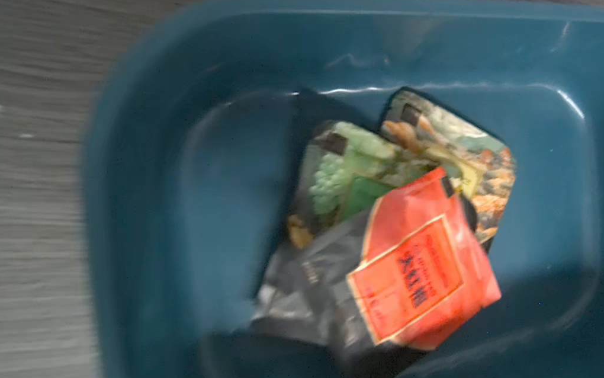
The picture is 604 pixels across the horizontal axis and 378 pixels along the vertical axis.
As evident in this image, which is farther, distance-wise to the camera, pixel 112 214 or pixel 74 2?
pixel 74 2

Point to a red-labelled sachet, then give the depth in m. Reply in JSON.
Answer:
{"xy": [419, 269], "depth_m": 0.150}

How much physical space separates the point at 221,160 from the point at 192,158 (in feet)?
0.036

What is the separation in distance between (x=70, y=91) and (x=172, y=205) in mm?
54

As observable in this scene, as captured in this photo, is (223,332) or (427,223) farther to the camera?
(223,332)

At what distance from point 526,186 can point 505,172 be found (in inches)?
0.81

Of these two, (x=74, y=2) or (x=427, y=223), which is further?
(x=74, y=2)

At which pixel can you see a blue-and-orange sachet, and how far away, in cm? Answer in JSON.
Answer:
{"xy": [474, 151], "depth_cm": 18.5}

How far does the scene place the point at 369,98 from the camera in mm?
184

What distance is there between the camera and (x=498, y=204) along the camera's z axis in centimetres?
19.2

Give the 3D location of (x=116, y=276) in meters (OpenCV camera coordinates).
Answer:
(-0.047, 0.022, 0.116)

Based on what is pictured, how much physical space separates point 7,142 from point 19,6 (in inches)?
1.83

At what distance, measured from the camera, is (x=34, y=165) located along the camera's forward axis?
0.558 feet

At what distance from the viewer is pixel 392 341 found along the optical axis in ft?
0.504

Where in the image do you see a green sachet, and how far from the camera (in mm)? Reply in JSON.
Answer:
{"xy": [345, 170], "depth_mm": 165}

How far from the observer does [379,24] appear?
0.132 meters

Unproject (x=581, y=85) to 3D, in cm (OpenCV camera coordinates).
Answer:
(14.7, -5.2, 18.5)

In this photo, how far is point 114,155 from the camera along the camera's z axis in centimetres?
11.9

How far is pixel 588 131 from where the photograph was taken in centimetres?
20.0

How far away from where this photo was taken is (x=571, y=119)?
20.0cm
